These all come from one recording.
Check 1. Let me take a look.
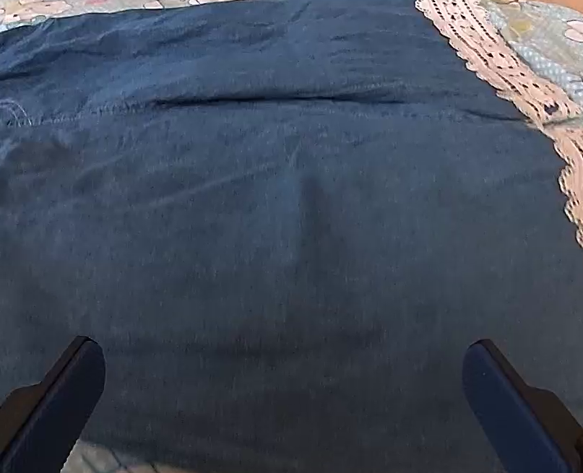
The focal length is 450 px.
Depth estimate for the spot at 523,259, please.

0.180 m

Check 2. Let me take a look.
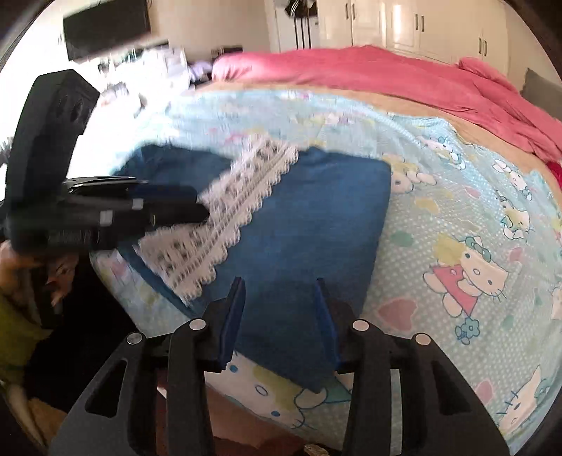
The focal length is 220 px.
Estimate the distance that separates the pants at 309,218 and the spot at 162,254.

0.126 m

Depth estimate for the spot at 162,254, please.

0.156 m

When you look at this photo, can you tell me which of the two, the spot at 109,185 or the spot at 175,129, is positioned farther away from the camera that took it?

The spot at 175,129

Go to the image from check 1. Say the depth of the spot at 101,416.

0.138 m

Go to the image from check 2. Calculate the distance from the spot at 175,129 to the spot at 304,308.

0.468 m

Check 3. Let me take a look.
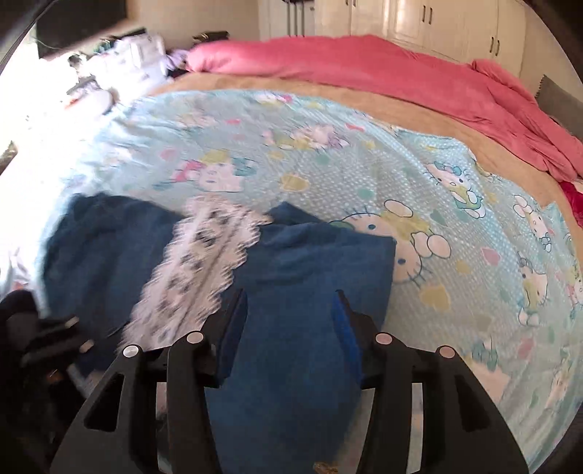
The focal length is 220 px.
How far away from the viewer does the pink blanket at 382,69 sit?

0.450 m

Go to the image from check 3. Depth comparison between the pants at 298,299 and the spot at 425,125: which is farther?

The spot at 425,125

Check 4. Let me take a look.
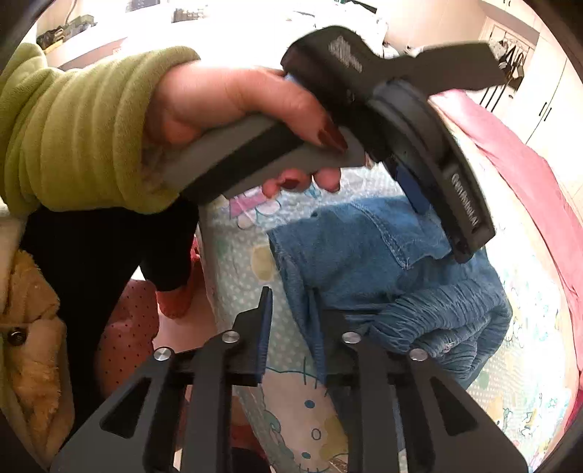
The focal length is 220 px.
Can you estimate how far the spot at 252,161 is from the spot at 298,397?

0.150 m

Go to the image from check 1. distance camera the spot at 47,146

0.225 m

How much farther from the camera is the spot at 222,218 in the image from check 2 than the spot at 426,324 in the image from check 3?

0.043 m

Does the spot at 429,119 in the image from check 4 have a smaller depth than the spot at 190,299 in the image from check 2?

Yes

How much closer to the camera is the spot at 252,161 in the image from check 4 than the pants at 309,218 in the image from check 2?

0.067 m

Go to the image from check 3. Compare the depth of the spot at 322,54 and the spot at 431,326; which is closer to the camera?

The spot at 431,326

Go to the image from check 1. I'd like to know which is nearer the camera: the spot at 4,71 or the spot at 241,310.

The spot at 241,310

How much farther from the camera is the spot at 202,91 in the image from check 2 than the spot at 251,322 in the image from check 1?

0.495 m

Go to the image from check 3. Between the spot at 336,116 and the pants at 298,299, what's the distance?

0.338 m

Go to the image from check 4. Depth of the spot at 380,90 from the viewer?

0.066 m

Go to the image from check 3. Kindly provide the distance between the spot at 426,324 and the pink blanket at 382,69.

0.646 m

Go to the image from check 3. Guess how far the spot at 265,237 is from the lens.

0.171 m

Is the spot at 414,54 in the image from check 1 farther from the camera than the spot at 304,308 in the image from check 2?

Yes

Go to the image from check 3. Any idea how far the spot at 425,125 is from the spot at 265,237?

0.455 m

